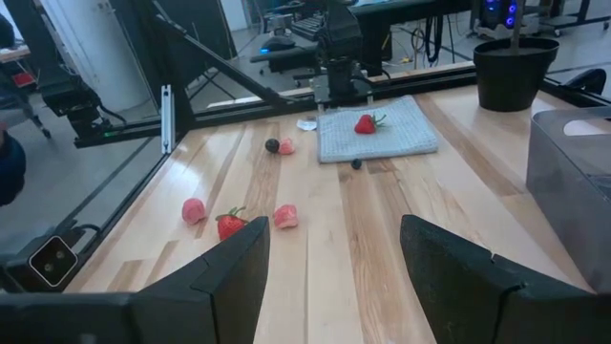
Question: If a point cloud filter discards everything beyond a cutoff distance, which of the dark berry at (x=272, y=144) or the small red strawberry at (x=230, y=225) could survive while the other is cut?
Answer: the small red strawberry

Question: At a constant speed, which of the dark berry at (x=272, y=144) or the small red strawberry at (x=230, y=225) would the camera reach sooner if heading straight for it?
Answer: the small red strawberry

